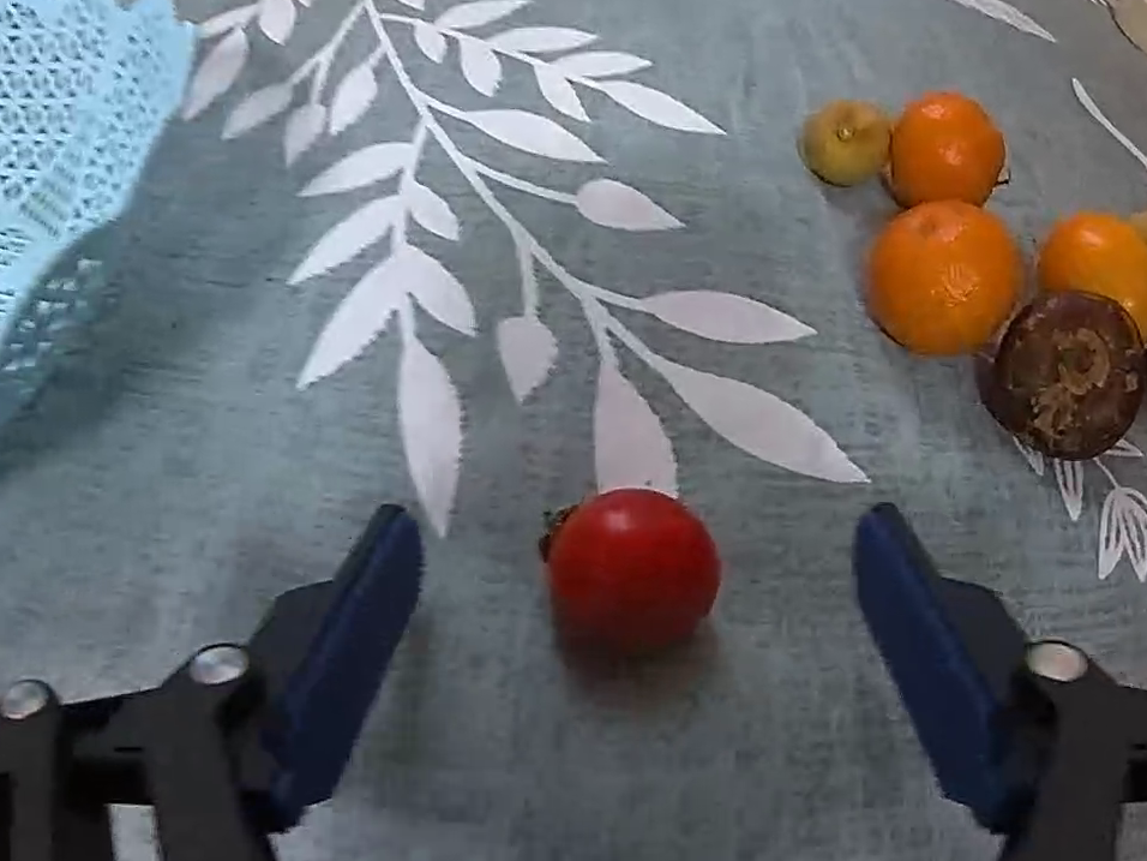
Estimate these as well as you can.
**Of the two sideways gaps around the orange at (942, 269), is the gap to the left border the smaller one?**
No

**If you index the photo as a matrix with rows counted from the top, does the orange at (942, 269) sit in a later row than the big red tomato at (629, 567)?**
No

**If every pixel's y is replaced by the image height minus y, which side of the orange at (942, 269) does the big red tomato at (629, 567) land on, left or right?**
Left

